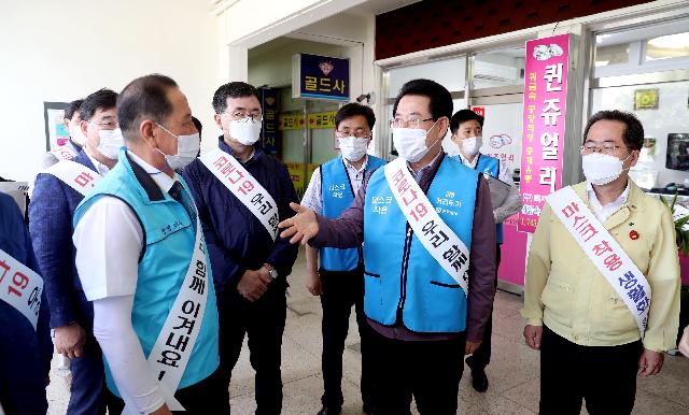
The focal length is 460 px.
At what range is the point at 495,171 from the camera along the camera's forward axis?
2.92 meters

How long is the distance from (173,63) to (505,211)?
11.6 feet

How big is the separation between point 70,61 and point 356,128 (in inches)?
120

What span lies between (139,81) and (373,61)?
203 inches

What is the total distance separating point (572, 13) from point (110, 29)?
4.04 m

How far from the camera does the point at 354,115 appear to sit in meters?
2.52

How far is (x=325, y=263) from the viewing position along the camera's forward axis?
2.38 metres

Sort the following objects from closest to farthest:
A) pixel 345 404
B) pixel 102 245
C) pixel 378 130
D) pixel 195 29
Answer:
pixel 102 245
pixel 345 404
pixel 195 29
pixel 378 130

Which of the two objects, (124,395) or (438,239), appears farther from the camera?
(438,239)

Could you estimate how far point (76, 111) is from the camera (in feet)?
8.30

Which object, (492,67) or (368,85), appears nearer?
(492,67)

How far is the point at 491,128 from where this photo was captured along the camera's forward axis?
4.88 metres

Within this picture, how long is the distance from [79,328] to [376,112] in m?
4.91

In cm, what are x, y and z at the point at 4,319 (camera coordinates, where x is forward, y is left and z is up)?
(107, 78, -26)

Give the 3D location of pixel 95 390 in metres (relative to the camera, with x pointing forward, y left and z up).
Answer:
(1.70, 0.91, -0.67)

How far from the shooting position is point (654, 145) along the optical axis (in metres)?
3.88

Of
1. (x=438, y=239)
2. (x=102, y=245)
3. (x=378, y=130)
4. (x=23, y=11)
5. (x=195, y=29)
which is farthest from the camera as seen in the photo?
(x=378, y=130)

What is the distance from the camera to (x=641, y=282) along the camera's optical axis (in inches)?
60.3

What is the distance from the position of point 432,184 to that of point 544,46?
10.1ft

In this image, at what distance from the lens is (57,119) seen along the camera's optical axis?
13.2ft

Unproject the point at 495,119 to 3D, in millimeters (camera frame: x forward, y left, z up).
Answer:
(4832, -1574, 913)

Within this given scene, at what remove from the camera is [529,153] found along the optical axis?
420cm

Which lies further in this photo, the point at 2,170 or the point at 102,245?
the point at 2,170
